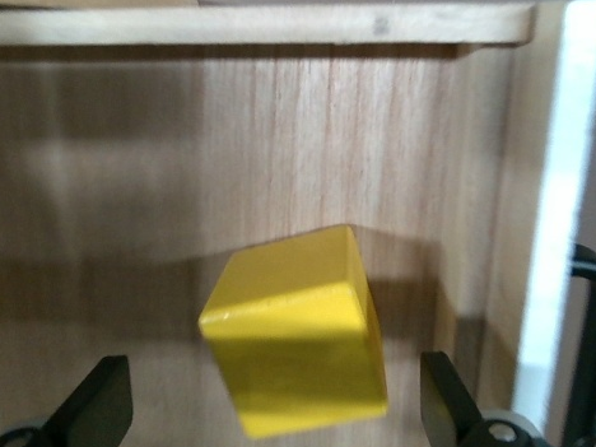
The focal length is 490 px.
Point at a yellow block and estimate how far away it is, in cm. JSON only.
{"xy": [289, 326], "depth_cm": 15.1}
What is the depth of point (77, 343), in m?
0.22
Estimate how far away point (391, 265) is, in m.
0.20
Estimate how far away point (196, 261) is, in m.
0.20
